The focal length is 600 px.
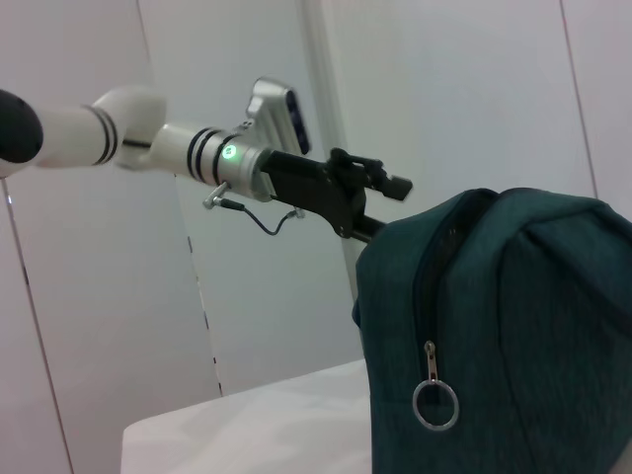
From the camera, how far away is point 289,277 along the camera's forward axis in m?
1.40

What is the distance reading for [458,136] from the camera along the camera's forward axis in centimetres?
86.7

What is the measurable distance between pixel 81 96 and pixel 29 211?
28.4cm

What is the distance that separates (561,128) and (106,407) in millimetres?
1165

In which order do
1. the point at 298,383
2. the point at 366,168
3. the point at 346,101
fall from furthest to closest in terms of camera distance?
1. the point at 346,101
2. the point at 298,383
3. the point at 366,168

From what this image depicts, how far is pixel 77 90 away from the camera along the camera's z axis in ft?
4.22

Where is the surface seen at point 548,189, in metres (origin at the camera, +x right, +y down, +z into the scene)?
(0.271, -0.059, 0.721)

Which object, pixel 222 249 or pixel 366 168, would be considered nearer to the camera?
pixel 366 168

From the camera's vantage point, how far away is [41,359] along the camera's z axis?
1355 millimetres

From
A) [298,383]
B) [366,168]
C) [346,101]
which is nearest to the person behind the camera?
[366,168]

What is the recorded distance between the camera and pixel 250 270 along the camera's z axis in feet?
4.57

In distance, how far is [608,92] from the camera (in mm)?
612

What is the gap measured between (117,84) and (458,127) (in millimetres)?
793

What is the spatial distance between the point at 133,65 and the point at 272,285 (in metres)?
0.57

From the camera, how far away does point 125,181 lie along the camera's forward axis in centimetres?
136.8

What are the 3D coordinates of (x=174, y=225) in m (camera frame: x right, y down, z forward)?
(-0.346, -0.031, 1.397)

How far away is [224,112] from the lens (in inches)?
52.27

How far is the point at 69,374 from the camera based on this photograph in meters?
1.37

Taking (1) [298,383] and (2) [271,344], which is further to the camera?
(2) [271,344]

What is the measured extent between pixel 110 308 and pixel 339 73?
2.431 ft

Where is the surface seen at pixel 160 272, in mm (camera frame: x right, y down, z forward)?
(-379, 78, 1403)

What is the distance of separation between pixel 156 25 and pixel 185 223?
438 mm

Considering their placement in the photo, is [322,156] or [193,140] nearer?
[193,140]
